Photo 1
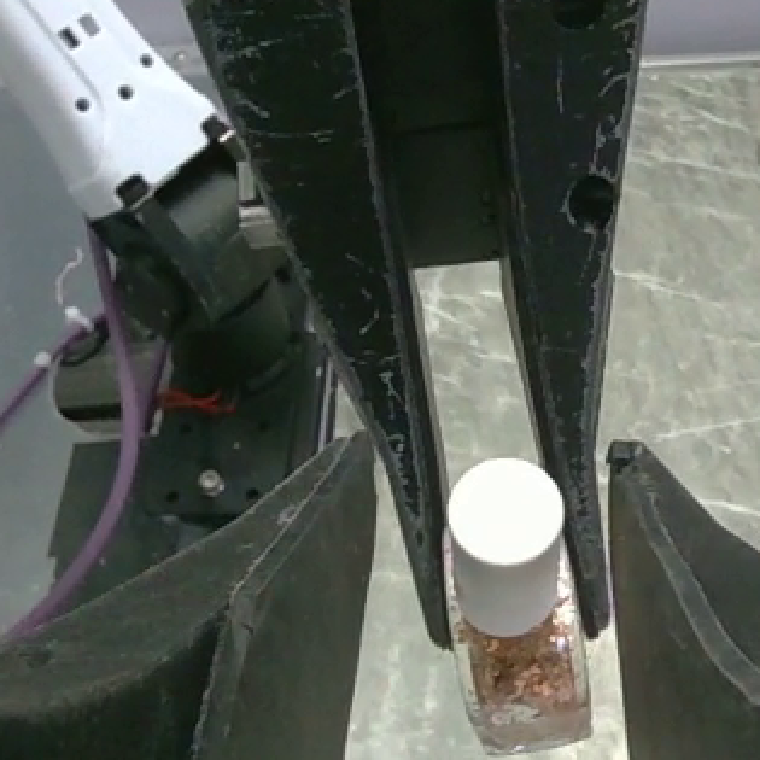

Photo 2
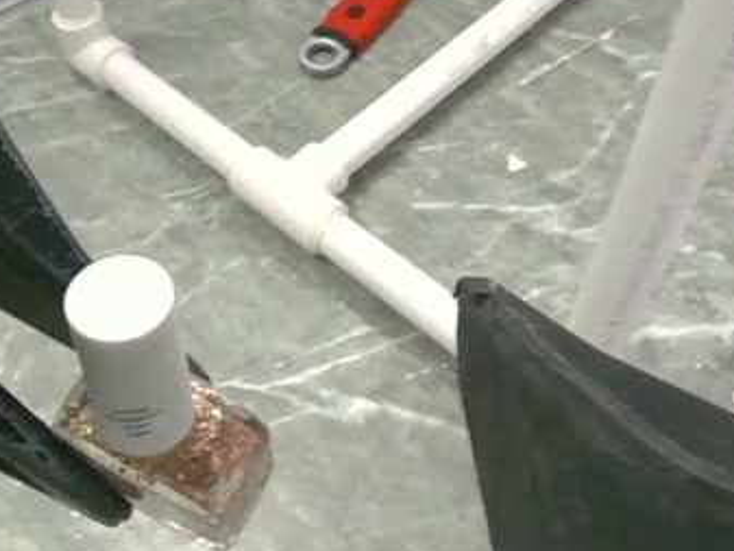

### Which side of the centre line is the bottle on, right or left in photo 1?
right

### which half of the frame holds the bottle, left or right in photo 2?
left

